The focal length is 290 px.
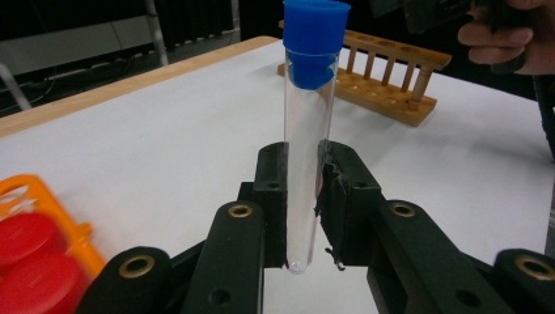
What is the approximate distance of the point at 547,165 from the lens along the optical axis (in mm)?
316

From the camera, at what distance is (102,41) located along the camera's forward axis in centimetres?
154.1

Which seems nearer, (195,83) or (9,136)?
(9,136)

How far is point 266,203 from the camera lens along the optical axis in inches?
2.99

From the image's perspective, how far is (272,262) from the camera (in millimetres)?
83

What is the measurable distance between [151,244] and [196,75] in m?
0.322

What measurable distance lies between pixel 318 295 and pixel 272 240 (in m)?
0.143

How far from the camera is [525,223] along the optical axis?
25.2cm

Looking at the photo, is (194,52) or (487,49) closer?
(487,49)

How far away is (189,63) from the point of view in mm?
561

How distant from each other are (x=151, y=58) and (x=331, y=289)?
2305mm

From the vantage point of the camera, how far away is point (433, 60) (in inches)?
12.58

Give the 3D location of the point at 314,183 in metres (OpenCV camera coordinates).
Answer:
(0.012, 0.008, 0.089)

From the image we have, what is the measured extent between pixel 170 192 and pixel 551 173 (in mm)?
401

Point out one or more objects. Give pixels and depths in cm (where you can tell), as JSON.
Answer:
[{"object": "clear test tube", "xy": [305, 162]}, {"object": "blue cap", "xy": [314, 39], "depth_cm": 6.3}]

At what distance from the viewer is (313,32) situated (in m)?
0.062

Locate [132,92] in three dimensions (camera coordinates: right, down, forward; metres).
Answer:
(-0.238, -0.108, 0.466)

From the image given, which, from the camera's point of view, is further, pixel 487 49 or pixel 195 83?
pixel 195 83
